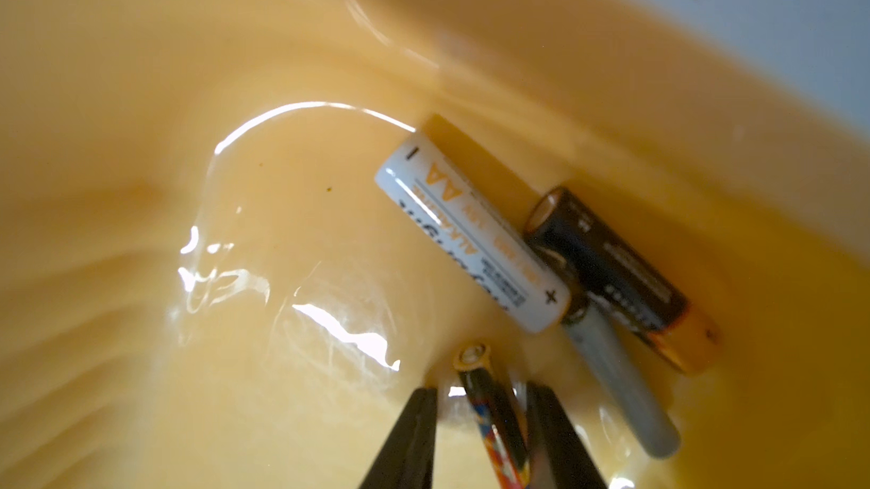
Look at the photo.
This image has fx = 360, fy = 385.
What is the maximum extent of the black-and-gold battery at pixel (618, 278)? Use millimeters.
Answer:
I make the black-and-gold battery at pixel (618, 278) about 51 mm.
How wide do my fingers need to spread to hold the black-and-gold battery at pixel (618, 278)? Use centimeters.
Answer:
Probably around 1.4 cm.
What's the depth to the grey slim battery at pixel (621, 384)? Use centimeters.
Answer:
Approximately 8.3 cm.
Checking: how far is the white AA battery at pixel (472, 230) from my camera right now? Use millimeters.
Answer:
Looks like 73 mm.
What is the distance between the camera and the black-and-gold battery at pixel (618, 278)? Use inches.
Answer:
Looks like 2.9 in.
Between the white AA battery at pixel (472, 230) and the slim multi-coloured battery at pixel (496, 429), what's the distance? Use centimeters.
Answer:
Approximately 4.3 cm.
